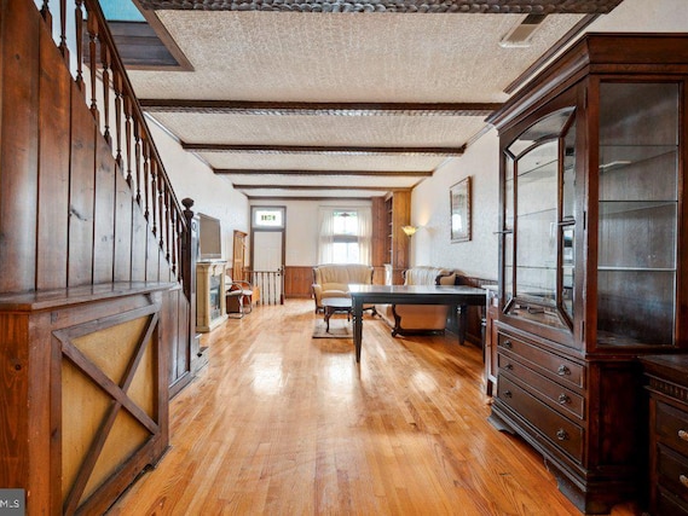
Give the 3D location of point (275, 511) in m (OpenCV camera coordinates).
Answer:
(-0.30, 1.10, 1.49)

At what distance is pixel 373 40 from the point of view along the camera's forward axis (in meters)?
2.53

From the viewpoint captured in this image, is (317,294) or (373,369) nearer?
(373,369)

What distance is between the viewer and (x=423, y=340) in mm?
4722

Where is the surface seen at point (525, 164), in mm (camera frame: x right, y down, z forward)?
(1112, -574, 2202)

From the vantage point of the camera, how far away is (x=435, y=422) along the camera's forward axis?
2361 millimetres

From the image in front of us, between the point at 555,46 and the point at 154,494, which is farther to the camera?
the point at 555,46

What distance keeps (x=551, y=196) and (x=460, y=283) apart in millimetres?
3008

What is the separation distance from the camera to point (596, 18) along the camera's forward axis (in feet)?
7.74

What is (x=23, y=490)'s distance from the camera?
0.97 meters

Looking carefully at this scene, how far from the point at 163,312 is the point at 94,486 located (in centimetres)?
82

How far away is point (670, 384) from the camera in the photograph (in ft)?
4.75

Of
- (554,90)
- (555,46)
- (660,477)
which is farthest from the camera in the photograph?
(555,46)

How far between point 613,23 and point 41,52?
3137 millimetres

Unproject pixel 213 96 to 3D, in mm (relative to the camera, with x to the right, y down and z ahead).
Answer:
(-1314, -1622, 3418)

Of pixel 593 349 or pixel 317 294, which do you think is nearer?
pixel 593 349

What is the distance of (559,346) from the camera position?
5.89 ft

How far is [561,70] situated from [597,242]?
0.85m

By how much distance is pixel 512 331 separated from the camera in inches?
87.6

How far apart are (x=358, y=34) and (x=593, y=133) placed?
1.67 m

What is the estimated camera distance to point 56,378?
107 centimetres

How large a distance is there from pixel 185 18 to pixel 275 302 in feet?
21.5

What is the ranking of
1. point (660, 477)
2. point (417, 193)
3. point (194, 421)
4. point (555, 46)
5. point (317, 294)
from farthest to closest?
1. point (417, 193)
2. point (317, 294)
3. point (555, 46)
4. point (194, 421)
5. point (660, 477)
